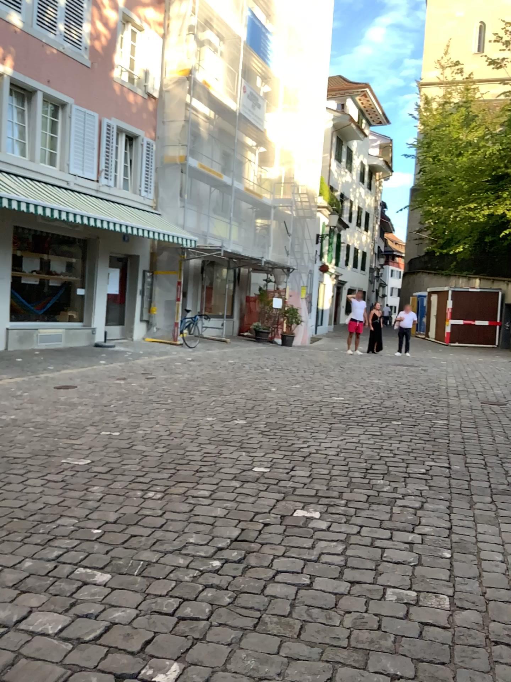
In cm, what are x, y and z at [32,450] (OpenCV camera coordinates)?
(-174, 91, 447)

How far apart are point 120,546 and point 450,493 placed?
205 centimetres

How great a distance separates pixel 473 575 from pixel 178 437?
2.88 metres

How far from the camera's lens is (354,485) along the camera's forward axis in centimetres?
372

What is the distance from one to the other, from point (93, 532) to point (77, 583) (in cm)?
51

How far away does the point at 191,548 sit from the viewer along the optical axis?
2770 millimetres

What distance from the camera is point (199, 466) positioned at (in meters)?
4.08

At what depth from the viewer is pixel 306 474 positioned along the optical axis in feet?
12.9

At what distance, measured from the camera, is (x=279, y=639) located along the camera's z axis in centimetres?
207

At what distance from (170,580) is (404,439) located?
288 cm

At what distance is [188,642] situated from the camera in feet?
6.74

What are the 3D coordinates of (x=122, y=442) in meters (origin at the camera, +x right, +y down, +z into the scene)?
(-1.09, 0.90, 4.71)

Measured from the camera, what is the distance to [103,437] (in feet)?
16.0

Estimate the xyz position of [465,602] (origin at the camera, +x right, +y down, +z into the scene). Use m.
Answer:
(0.86, 1.09, 2.31)

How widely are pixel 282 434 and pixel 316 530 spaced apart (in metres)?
1.99

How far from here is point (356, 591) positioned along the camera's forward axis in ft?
7.82

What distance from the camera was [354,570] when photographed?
8.43 ft
